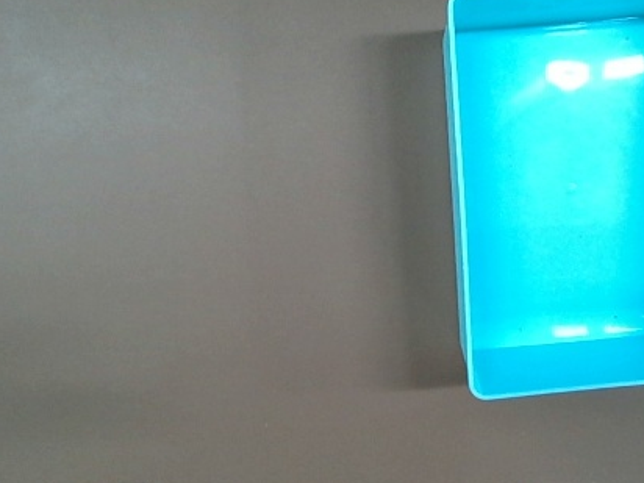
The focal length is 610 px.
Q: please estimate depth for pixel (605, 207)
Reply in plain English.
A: About 55.3 centimeters from the camera.
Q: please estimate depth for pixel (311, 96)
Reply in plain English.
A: About 55.9 centimeters from the camera.
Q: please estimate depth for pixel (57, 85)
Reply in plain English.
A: About 57.3 centimeters from the camera.
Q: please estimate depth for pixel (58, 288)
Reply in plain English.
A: About 59.7 centimeters from the camera.
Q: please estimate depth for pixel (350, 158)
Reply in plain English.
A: About 56.4 centimeters from the camera.
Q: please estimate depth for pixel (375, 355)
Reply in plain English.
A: About 58.6 centimeters from the camera.
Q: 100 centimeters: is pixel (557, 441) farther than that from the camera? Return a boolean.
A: False
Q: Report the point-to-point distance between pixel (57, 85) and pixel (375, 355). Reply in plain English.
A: Just about 38.5 centimeters.
